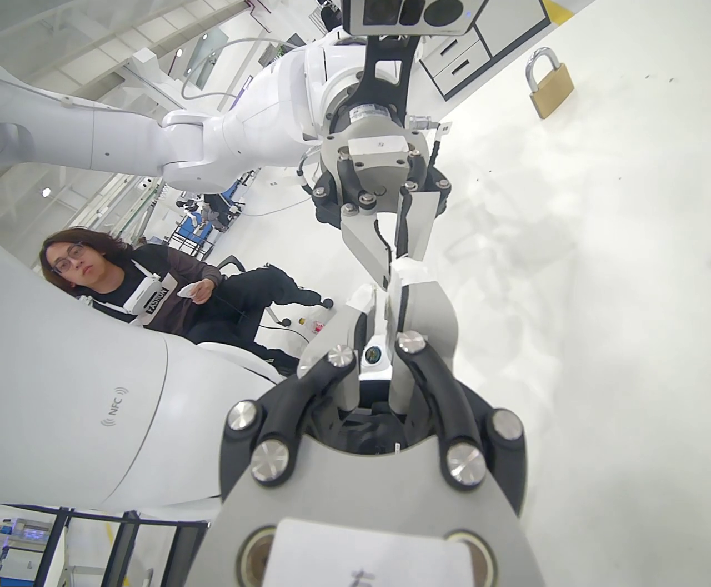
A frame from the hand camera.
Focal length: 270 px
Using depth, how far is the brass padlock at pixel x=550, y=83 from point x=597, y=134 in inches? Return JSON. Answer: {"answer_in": 3.3}
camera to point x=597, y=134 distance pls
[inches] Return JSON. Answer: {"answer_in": 8.9}
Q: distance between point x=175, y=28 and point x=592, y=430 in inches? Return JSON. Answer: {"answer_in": 260.2}
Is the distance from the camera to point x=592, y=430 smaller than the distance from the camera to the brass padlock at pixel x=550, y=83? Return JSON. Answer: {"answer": true}
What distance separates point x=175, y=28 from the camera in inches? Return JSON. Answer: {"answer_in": 156.1}
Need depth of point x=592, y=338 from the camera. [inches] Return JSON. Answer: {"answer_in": 6.6}
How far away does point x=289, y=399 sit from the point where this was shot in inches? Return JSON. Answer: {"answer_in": 2.8}
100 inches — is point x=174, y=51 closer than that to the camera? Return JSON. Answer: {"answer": false}
